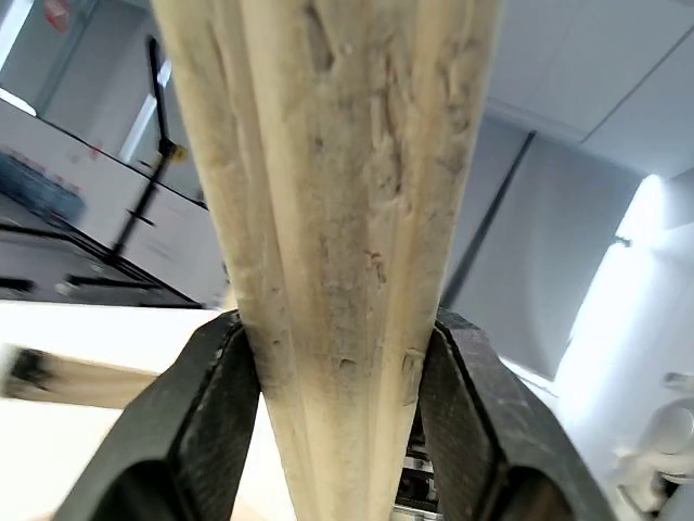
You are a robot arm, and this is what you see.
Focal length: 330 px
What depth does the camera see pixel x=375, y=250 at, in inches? 2.4
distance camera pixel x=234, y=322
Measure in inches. 3.0
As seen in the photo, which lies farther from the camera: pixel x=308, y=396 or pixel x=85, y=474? pixel x=308, y=396
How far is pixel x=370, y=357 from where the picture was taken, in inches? 2.9
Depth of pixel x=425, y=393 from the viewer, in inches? 3.2
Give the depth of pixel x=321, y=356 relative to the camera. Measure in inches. 2.9
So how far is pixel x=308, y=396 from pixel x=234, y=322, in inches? 1.0
